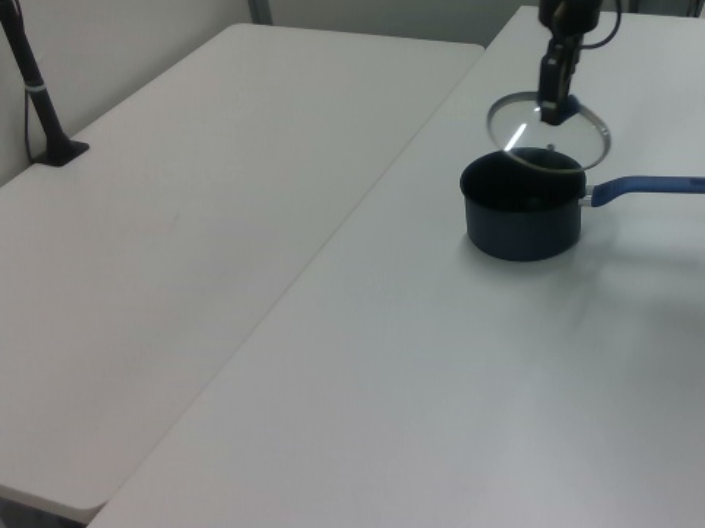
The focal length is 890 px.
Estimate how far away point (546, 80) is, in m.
1.069
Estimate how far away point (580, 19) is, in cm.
104.3
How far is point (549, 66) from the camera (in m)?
1.052
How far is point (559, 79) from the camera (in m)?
1.062
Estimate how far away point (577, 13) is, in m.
1.038
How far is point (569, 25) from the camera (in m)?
1.047
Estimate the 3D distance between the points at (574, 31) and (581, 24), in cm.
1.2
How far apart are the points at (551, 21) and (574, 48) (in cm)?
5.0
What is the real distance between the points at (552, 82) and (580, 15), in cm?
8.4
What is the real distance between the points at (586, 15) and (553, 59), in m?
0.062
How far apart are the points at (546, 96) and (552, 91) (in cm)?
1.1
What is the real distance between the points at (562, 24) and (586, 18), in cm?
2.8
